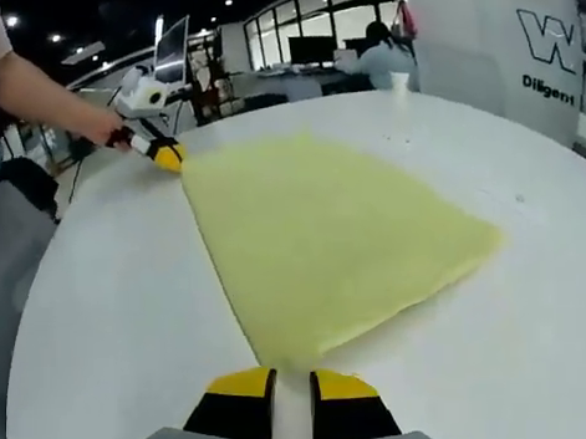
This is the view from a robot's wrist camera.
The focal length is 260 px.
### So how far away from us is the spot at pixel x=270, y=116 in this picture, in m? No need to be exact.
0.64 m

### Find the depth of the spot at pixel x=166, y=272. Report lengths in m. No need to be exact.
0.20 m

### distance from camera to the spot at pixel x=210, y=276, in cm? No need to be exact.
19 cm

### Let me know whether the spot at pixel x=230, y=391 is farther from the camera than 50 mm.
yep

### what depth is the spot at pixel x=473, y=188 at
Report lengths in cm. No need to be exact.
26 cm

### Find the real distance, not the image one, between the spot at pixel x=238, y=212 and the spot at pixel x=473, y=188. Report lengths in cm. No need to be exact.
27 cm

